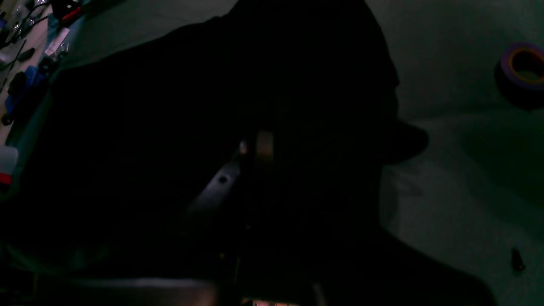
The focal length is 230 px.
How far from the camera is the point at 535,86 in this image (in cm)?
18.3

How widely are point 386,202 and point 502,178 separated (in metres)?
0.088

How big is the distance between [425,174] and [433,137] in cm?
3.7

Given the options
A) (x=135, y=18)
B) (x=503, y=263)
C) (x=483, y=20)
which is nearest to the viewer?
(x=503, y=263)

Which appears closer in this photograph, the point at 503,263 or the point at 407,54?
the point at 503,263

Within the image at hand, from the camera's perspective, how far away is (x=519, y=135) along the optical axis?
188 mm

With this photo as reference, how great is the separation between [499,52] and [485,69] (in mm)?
21

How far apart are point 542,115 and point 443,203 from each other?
0.108 meters

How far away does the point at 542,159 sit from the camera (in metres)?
0.177

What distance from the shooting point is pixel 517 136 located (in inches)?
7.39

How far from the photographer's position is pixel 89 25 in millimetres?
542

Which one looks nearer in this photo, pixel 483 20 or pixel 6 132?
pixel 483 20

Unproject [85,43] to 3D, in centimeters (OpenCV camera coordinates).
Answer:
(-42.2, -24.9, 51.9)

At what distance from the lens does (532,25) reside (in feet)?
0.689

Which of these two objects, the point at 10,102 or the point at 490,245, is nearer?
the point at 490,245

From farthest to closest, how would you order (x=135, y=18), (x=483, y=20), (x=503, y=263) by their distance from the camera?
(x=135, y=18) → (x=483, y=20) → (x=503, y=263)

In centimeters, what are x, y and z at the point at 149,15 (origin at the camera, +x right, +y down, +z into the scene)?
(-24.1, -27.0, 45.3)

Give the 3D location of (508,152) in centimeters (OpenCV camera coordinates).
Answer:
(19.2, -0.1, 18.7)

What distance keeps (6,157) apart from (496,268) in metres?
0.780

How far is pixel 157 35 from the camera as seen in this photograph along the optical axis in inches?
16.60

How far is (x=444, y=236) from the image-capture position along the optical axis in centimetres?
18.3

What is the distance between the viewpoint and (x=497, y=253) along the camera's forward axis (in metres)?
0.169

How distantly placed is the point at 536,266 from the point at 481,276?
0.035 meters
